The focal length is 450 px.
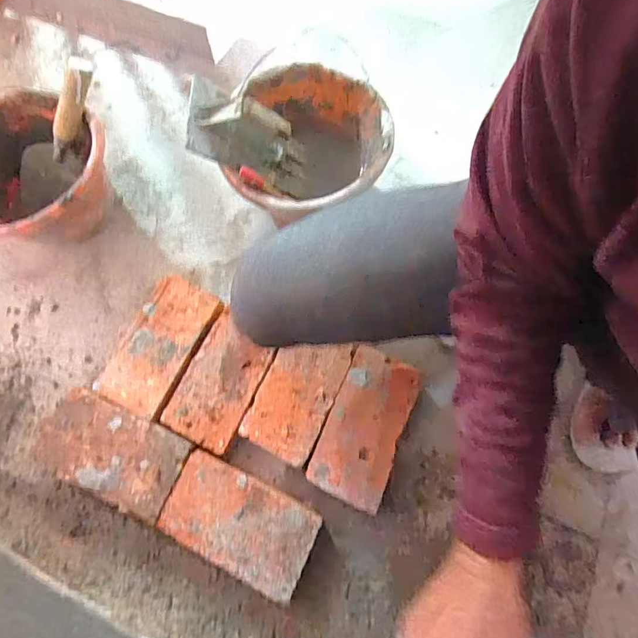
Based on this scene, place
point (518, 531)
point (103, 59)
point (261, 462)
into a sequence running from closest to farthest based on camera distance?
point (518, 531) < point (261, 462) < point (103, 59)

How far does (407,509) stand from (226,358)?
317mm

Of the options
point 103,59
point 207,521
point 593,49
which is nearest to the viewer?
point 593,49

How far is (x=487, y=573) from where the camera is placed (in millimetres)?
350

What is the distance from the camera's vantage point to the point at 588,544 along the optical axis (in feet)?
2.105

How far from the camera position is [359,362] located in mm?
653

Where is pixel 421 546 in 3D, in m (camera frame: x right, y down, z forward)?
(0.132, 0.282, 0.643)

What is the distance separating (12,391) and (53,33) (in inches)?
26.85

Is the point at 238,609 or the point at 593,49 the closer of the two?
the point at 593,49

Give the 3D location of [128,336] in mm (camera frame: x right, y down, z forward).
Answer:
(-272, 18, 656)

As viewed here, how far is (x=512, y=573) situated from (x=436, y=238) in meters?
0.262

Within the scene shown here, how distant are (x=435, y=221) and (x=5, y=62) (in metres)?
0.916

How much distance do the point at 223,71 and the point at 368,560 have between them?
85.4 cm

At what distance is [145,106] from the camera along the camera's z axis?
790 mm

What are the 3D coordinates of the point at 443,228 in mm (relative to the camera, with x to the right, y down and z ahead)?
(120, -91, 428)

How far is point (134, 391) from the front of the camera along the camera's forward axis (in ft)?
2.096

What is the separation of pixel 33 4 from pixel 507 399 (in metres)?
1.098

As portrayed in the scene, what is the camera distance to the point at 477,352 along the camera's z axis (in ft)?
1.205

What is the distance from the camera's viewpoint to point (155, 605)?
61.7 centimetres

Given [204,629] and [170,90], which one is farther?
[170,90]

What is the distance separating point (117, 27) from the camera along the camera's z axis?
82.2cm

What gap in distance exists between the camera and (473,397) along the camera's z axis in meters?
0.376

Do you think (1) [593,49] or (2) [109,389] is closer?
(1) [593,49]
